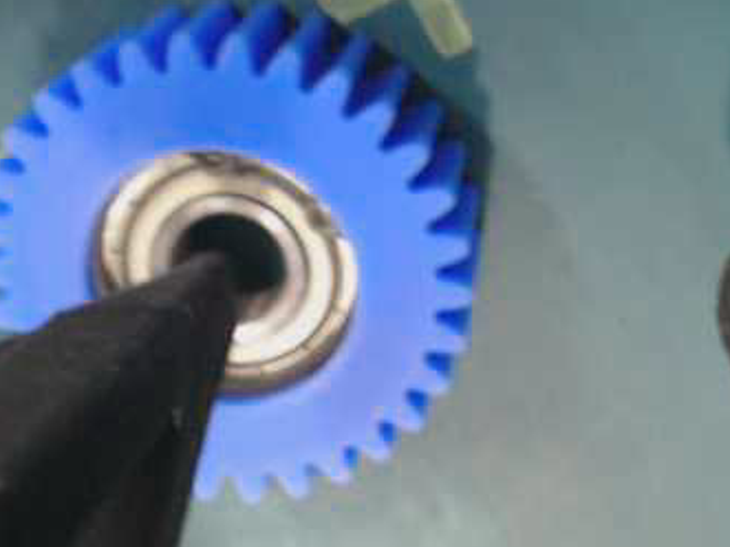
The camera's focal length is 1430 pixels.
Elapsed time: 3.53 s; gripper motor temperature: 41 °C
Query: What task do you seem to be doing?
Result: Handling a gear with a bearing
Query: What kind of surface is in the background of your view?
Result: It is a plain, smooth-looking grey-green surface.
Query: Please tell me the depth of point (x=720, y=20) as seen from the camera. Use centimeters. No need to be exact.
Result: I'd say 18 centimetres.
Query: How much is the distance from the spot at (x=360, y=142) to point (x=270, y=451)? Use centimeters. No need to be exact.
Result: Just about 4 centimetres.
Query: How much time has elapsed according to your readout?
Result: The elapsed time is 3.53 s.
Query: How much distance lies between point (x=706, y=190) and point (x=338, y=448), point to point? Use centimeters. No need to be exact.
Result: roughly 6 centimetres
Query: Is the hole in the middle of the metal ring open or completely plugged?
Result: The hole is open, with a dark gap visible in it.
Query: In this picture, how far from the camera is point (x=270, y=451)? Use centimeters. No need to be exact.
Result: The depth is 18 centimetres.
